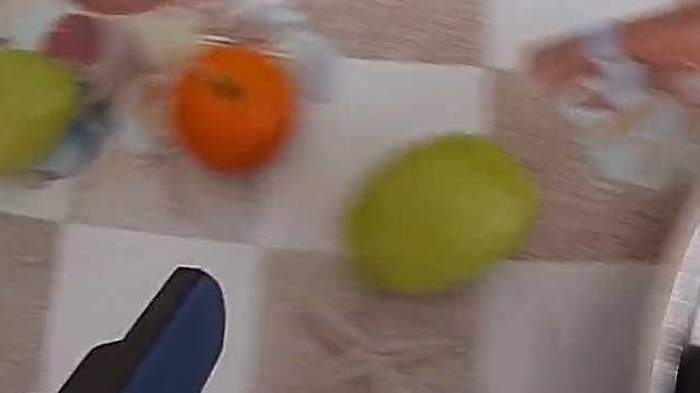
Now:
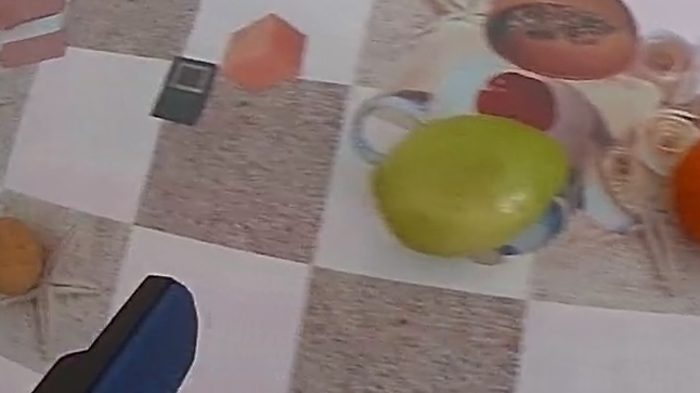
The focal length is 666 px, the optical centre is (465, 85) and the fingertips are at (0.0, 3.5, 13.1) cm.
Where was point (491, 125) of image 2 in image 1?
[22, 58]
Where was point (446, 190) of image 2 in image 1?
out of view
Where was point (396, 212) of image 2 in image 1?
out of view
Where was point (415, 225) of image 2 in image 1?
out of view
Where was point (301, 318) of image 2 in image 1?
out of view
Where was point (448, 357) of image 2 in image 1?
[1, 275]
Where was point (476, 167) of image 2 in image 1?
out of view
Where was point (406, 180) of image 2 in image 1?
out of view
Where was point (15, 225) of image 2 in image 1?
out of view
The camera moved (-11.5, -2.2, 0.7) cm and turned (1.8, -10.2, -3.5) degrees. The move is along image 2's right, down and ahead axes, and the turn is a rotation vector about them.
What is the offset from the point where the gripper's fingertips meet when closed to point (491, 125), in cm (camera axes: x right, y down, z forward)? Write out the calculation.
Match in image 1: (22, 58)
Lens distortion: too large to triangulate
Estimated depth ≈ 18.4 cm
Right of the camera = (x - centre x) × depth / focal length = (491 - 465) × 18.4 / 666 = 0.7 cm
Down from the camera = (y - centre y) × depth / focal length = (125 - 85) × 18.4 / 666 = 1.1 cm
From the fingertips = (right, down, depth) - fingertips = (0.7, 1.1, 18.4) - (0.0, 3.5, 13.1) = (0.7, -2.4, 5.3) cm
If I closed now, would that point be between the fingertips? no
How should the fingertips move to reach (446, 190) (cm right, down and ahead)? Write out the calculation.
Match in image 1: out of view, so can't triangulate
Estimated depth ≈ 17.2 cm
Right of the camera = (x - centre x) × depth / focal length = (446 - 465) × 17.2 / 666 = -0.5 cm
Down from the camera = (y - centre y) × depth / focal length = (190 - 85) × 17.2 / 666 = 2.7 cm
From the fingertips = (right, down, depth) - fingertips = (-0.5, 2.7, 17.2) - (0.0, 3.5, 13.1) = (-0.5, -0.8, 4.1) cm
If I closed now, would that point be between the fingertips? no
